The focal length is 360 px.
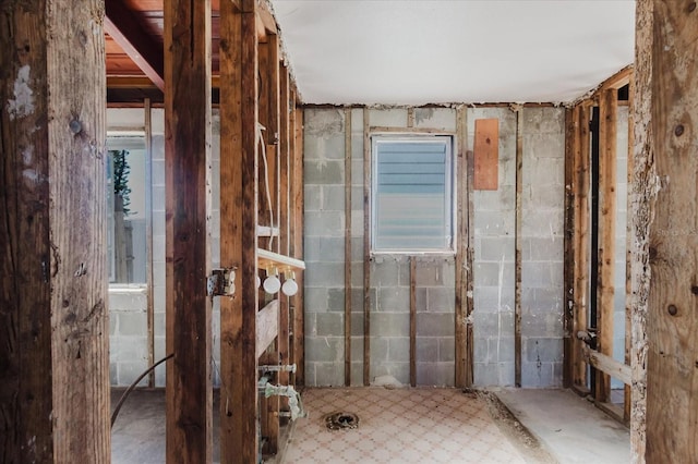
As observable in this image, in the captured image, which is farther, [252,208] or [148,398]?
[148,398]

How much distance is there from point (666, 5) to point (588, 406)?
129 inches

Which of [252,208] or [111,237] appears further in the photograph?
[111,237]

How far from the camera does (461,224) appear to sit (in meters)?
3.26

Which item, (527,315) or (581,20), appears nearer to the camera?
(581,20)

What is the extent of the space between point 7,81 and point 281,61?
2.18 metres

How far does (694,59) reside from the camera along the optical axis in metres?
0.56

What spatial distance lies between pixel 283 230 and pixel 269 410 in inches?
43.6

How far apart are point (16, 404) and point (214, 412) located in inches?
108

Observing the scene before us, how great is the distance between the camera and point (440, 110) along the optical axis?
3289 mm

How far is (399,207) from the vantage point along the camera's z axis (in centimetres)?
423

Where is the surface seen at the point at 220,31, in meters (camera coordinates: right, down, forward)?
(-0.57, -0.90, 1.61)

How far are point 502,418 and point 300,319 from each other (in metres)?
1.77

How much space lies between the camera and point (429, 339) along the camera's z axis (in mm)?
3277

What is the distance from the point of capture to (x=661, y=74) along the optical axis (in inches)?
23.9

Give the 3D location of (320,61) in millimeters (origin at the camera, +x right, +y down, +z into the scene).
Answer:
(-196, -1160, 2455)

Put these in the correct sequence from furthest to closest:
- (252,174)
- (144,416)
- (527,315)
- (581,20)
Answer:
(527,315) > (144,416) > (581,20) > (252,174)

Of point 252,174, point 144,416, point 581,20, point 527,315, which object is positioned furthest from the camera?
point 527,315

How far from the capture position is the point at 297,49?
2.29m

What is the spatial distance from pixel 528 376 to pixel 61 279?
3664 millimetres

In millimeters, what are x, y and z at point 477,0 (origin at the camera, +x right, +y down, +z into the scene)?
(646, -1169, 1821)

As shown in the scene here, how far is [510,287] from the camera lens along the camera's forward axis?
3281 millimetres

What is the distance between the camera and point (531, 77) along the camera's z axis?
275cm
